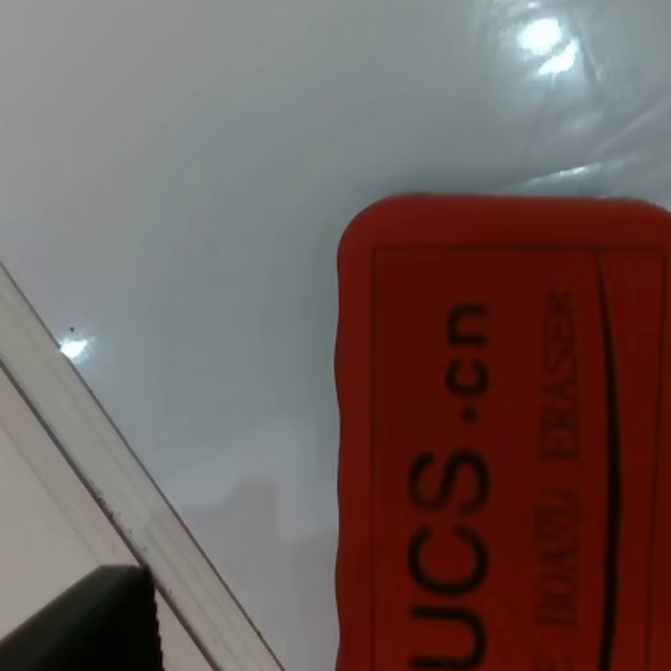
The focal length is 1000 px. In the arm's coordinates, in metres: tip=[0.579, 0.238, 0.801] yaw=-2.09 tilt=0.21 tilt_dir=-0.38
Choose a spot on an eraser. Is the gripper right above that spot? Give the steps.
Eraser: at (518, 463)
Spot straight below the gripper: (481, 493)
Gap right in the picture: about 0.006 m
Gap up in the picture: about 0.005 m
Picture right, in the arm's axes = (cos(yaw), sin(yaw)) = (cos(-2.09), sin(-2.09)) = (-0.496, -0.868)
Picture up, in the arm's axes = (-sin(yaw), cos(yaw)) = (0.868, -0.496)
Move = gap right * picture right + gap up * picture up = 0.006 * (-0.496, -0.868) + 0.005 * (0.868, -0.496) = (0.001, -0.008) m
New position = tip + move = (0.579, 0.238) + (0.001, -0.008) = (0.580, 0.230) m
Length of the move = sqrt(0.001^2 + (-0.008)^2) = 0.008 m
Lined up (within 0.02 m)? 0.008 < 0.02, so yes
